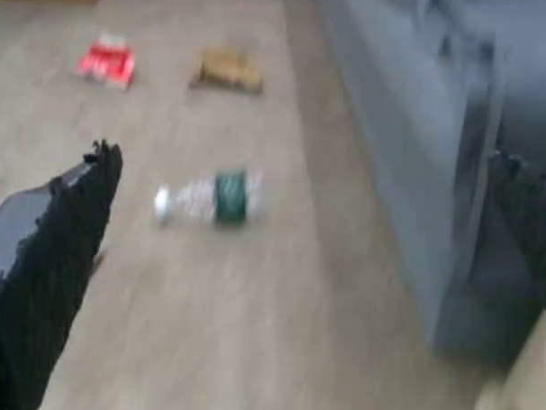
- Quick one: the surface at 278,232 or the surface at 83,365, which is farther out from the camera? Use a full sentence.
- Comparing the surface at 83,365 with the surface at 278,232, the object at greater depth is the surface at 278,232.
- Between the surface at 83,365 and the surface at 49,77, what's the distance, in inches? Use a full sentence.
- A straight line from the surface at 83,365 to the surface at 49,77 would be 28.9 inches long.
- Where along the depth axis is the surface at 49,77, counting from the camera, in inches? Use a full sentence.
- The image puts the surface at 49,77 at a depth of 42.1 inches.
